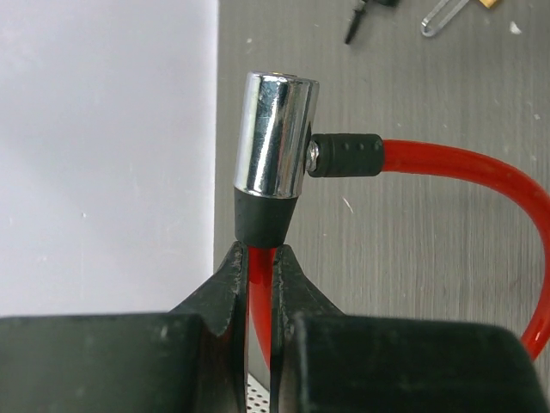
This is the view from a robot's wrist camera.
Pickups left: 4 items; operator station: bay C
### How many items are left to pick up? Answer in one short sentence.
There are 4 items left to pick up.

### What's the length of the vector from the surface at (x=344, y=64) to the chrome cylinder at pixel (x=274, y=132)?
~403 mm

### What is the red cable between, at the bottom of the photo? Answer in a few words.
the two gripper fingers

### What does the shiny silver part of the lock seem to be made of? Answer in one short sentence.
It seems to be made of polished metal.

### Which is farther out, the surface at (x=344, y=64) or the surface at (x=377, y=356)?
Farther: the surface at (x=344, y=64)

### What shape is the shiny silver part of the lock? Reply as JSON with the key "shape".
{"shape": "cylinder"}

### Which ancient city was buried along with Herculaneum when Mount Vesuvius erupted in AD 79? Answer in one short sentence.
Pompeii was buried along with Herculaneum.

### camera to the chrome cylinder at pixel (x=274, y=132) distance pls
The chrome cylinder at pixel (x=274, y=132) sits about 120 mm away.

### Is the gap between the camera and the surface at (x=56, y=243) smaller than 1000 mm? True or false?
true

